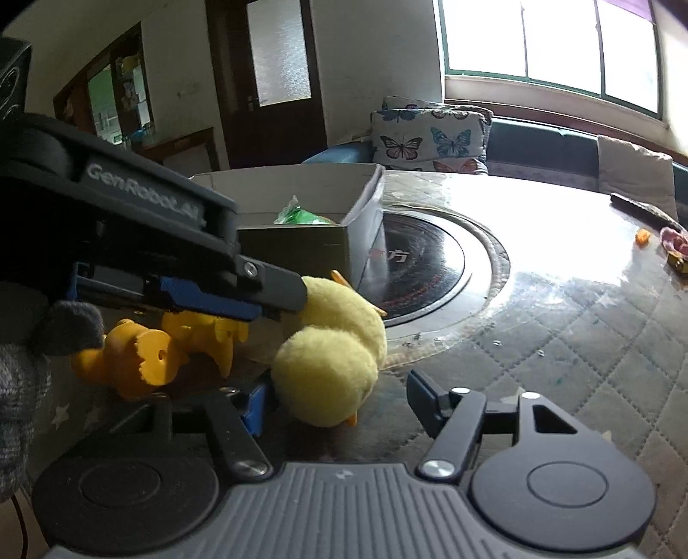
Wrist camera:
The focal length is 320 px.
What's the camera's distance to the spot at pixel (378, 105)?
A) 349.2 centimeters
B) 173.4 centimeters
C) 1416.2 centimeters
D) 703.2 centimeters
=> B)
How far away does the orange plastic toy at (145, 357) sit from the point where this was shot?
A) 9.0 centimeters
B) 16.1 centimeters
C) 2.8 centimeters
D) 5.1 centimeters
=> B)
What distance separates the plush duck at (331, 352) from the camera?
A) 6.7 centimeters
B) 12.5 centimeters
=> B)
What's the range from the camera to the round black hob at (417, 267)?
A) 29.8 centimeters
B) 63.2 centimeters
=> A)
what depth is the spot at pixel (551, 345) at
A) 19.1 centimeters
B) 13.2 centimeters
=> A)
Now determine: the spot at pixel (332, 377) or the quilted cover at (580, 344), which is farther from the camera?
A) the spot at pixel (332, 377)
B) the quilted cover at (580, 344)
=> B)
